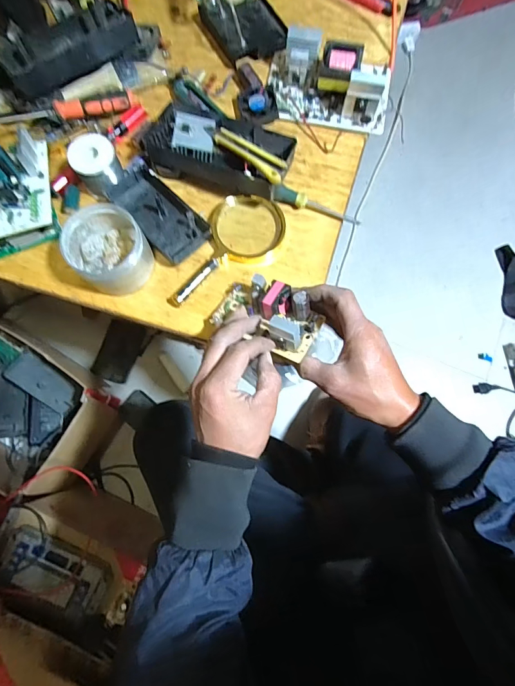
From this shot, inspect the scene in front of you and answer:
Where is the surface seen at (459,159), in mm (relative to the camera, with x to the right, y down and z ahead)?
(608, -550, 1112)

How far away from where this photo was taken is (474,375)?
3.175 feet

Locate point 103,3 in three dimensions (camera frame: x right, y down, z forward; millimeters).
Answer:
(-206, -455, 496)

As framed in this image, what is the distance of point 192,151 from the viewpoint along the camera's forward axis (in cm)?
44.2

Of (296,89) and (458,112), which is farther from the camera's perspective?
(458,112)

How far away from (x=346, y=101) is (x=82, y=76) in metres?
0.341

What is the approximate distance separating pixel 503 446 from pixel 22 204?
1.848 ft

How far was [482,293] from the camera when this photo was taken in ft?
3.322

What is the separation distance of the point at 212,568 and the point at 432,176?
1194 mm

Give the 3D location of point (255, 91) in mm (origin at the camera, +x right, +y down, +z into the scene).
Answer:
(-2, -334, 492)

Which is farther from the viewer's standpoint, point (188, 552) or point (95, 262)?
point (95, 262)

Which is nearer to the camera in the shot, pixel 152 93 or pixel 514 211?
pixel 152 93

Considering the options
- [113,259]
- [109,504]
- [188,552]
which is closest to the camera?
[188,552]

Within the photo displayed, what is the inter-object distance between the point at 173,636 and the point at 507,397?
0.955 m

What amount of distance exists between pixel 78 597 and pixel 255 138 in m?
0.704

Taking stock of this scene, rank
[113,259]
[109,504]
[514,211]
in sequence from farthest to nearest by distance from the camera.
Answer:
[514,211]
[109,504]
[113,259]

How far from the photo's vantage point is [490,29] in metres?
1.166

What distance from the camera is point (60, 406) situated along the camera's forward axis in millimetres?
821

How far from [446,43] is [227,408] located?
56.23 inches

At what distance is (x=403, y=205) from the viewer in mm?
1077

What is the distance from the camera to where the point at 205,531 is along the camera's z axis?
0.316 metres

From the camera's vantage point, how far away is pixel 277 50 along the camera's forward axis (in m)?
0.519

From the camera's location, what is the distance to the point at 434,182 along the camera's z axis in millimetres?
1106
